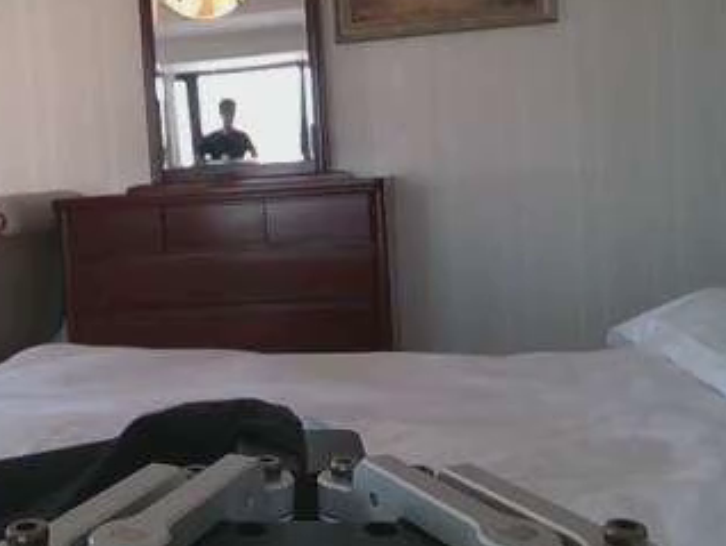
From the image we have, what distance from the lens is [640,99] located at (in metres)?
3.329

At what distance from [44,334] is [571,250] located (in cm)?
201.9

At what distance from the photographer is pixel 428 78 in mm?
3381

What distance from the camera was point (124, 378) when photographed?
1300mm

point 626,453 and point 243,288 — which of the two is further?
point 243,288

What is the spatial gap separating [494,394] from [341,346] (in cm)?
184.6

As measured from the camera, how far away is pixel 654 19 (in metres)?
3.291

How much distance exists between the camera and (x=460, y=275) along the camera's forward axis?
3.464 meters

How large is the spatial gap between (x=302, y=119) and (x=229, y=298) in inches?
31.20

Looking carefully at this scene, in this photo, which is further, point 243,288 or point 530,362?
point 243,288

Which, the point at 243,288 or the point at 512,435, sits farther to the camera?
the point at 243,288

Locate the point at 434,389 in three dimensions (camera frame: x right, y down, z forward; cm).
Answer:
(9.5, 15.7, 124.4)

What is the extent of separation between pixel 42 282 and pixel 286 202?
1.020m

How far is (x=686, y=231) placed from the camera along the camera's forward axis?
11.071ft

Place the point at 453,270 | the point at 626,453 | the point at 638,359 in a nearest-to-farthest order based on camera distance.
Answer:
1. the point at 626,453
2. the point at 638,359
3. the point at 453,270

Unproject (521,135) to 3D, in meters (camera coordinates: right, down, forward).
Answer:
(0.576, -0.508, 3.380)

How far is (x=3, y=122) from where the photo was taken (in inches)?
139.22

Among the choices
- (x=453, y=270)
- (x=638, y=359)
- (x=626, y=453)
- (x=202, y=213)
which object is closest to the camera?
(x=626, y=453)

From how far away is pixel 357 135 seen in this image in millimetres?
3428

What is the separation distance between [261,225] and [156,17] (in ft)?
3.356

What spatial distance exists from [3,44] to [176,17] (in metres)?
0.763

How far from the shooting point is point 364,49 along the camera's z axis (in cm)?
338.6

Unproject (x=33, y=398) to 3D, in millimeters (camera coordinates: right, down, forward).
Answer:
(-463, 177, 1219)
